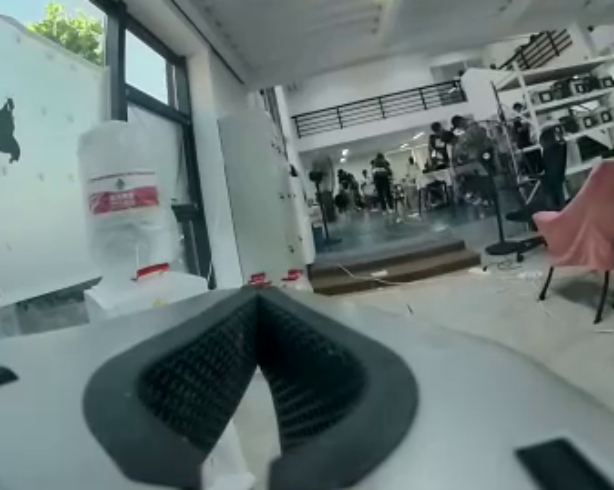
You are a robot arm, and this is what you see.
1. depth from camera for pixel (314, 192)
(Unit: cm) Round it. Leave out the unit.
450
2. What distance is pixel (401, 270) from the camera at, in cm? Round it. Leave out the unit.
300
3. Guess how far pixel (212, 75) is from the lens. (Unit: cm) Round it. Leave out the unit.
214
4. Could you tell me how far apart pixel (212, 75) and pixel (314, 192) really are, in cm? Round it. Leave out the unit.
266
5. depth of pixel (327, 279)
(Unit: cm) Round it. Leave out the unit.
316
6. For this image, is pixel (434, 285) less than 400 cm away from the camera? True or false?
True.
